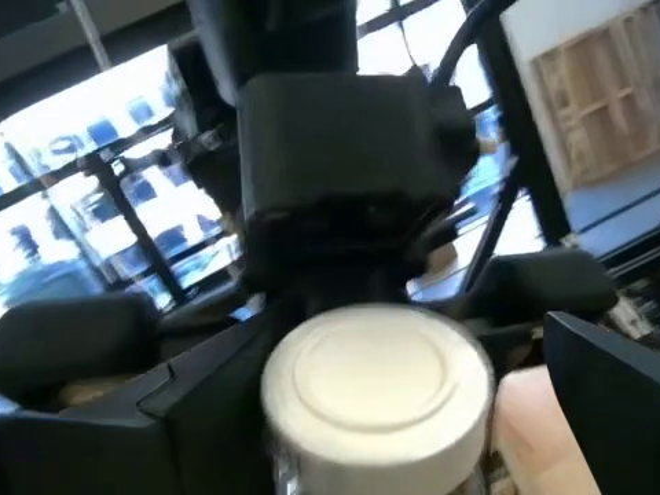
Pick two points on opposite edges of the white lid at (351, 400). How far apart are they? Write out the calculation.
Real size ≈ 4.1 cm
Endpoints: (263, 400), (488, 400)
Size in the image = 488 − 263 = 225 px
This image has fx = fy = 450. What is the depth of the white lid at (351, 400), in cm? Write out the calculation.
Depth = focal length × real size ÷ size in the image = 450 × 4.1 ÷ 225 = 8.2 cm
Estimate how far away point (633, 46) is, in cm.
310.2
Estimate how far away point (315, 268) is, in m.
0.142
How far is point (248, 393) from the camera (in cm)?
8.4
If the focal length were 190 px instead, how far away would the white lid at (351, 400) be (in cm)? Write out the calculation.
Depth = focal length × real size ÷ size in the image = 190 × 4.1 ÷ 225 = 3.5 cm
